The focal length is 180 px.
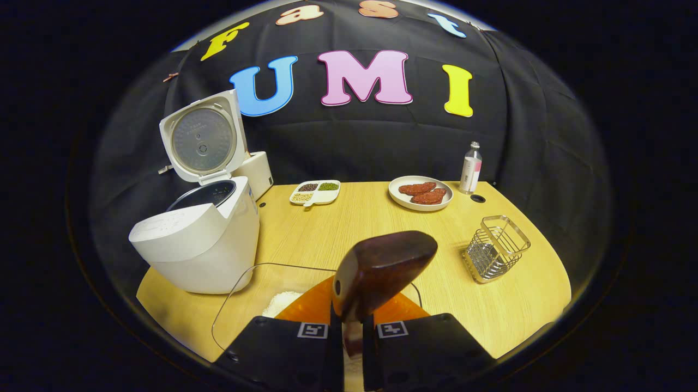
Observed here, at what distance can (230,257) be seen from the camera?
214mm

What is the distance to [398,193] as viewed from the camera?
0.55 m

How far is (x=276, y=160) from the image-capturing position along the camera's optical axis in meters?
0.69

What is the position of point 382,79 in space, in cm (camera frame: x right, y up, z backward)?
(12.9, 54.0, -52.1)

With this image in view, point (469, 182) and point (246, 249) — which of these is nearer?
point (246, 249)

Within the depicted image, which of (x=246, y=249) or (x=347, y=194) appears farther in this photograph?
(x=347, y=194)

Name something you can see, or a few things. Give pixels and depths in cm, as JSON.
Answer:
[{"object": "rice container", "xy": [240, 305], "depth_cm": 21.1}]

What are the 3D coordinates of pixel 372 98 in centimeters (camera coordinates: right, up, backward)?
(9.0, 45.5, -56.9)

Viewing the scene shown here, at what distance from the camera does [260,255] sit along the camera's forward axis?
33.5 centimetres

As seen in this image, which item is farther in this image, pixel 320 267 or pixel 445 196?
pixel 445 196

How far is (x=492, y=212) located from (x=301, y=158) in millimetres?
750

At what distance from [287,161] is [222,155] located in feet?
1.19

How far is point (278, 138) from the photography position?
641 mm

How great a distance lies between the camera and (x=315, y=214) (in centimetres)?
48.1

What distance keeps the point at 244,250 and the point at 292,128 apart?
22.35 inches

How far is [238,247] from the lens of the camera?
0.785 ft

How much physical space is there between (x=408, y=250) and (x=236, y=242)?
11.05 inches

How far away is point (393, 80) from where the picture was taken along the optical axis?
52.3cm
